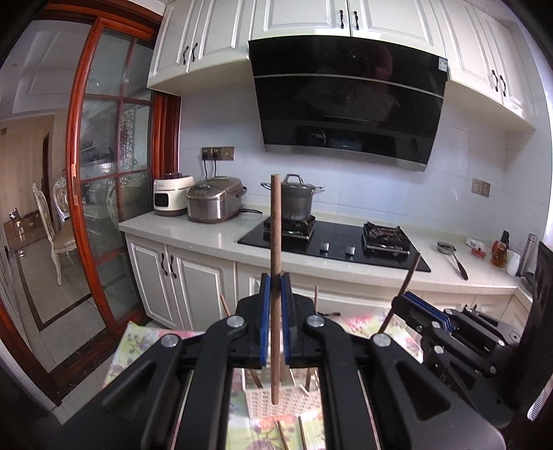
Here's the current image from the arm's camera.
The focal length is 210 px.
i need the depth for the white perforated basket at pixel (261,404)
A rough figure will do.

About 25 cm

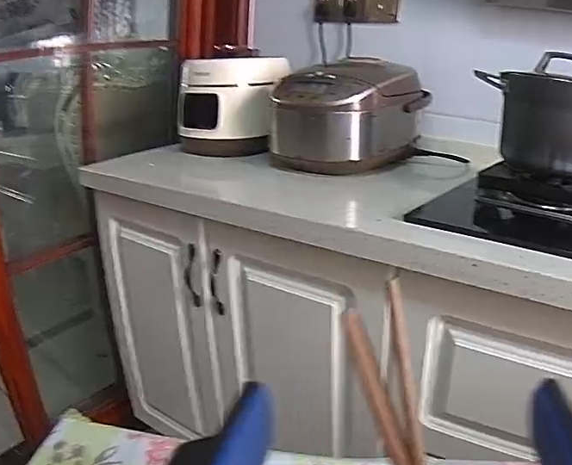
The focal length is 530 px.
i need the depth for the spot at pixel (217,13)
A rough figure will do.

About 148 cm

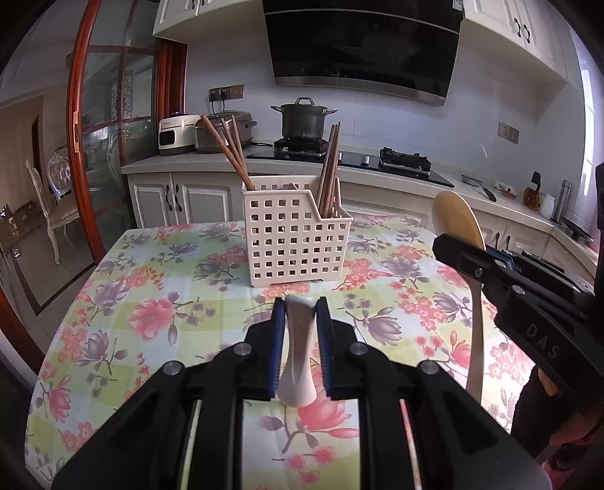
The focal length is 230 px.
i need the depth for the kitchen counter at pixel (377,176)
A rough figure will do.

About 68 cm

